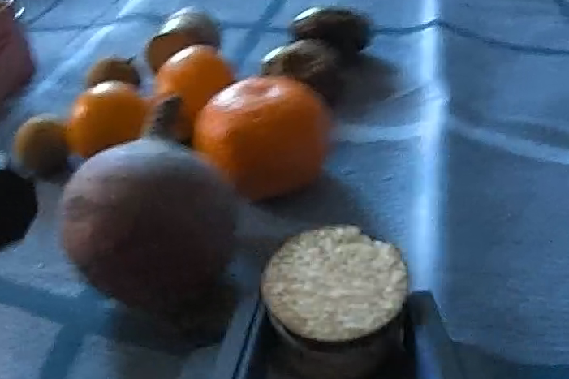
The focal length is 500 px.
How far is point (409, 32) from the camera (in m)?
0.27
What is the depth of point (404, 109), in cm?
21.3
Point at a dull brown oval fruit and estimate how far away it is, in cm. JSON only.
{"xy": [311, 62], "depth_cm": 21.4}
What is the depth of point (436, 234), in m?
0.15
